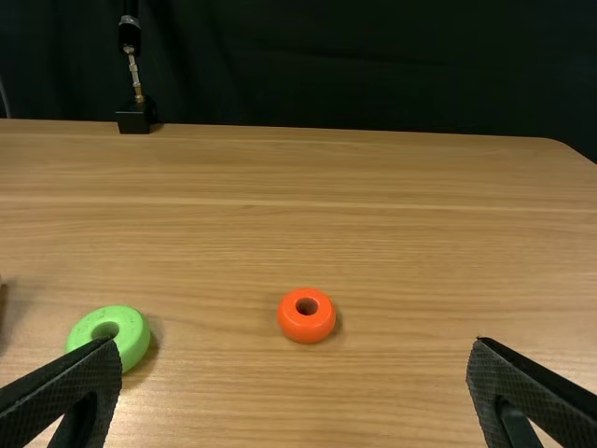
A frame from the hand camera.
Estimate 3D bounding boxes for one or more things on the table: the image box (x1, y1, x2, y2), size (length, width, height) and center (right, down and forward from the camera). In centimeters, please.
orange ring: [277, 287, 336, 343]; [4.1, 3.7, 2.2]; [0.5, 7.2, 27.1] cm

